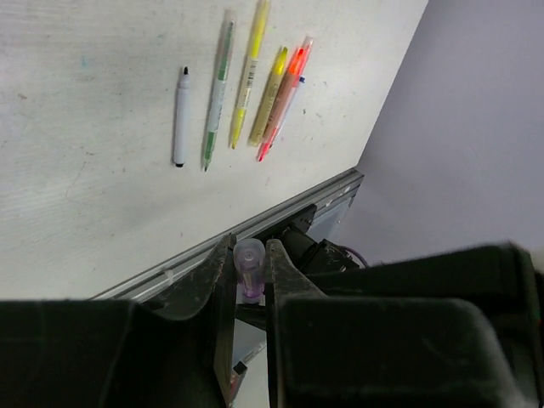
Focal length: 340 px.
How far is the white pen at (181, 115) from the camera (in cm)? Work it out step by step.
True size ≈ 8.6 cm
Edges: (179, 167), (184, 67)
Apparent size = sqrt((184 - 179)^2 + (167 - 67)^2) = 100 px
Distance = focal length * true size / apparent size = 340 * 8.6 / 100 = 29.2 cm
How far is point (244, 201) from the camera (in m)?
0.44
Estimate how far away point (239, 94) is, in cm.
32.1
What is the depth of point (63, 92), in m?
0.20
